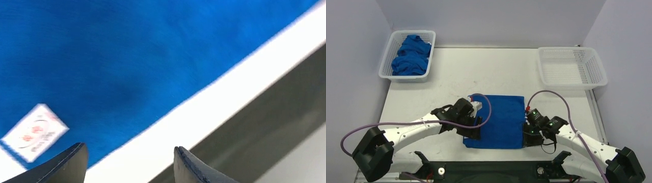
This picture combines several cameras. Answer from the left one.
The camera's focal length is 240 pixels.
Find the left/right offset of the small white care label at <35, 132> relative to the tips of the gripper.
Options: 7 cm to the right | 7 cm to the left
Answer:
7 cm to the left
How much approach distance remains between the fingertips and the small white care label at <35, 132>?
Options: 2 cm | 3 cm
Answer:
2 cm
